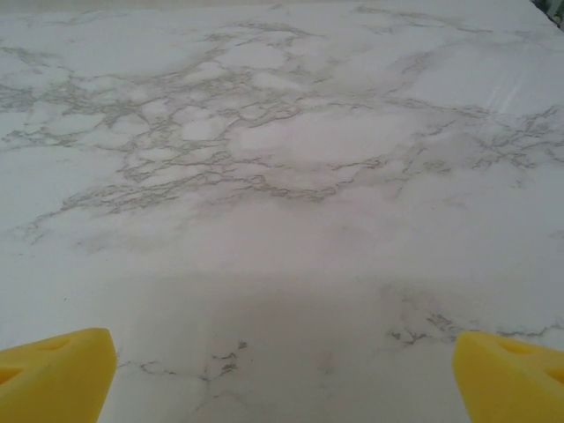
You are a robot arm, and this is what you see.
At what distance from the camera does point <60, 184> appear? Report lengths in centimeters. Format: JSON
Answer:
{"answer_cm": 21.0}
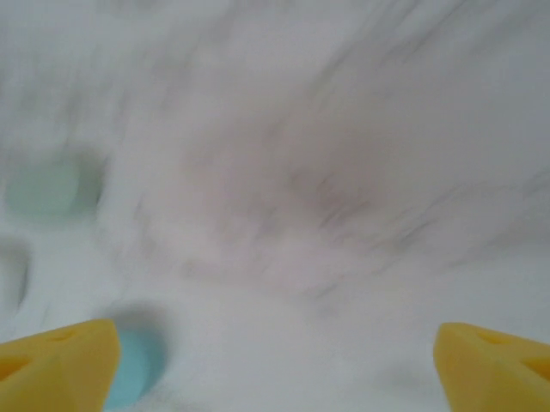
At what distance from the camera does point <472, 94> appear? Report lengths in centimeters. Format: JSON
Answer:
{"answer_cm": 19.2}
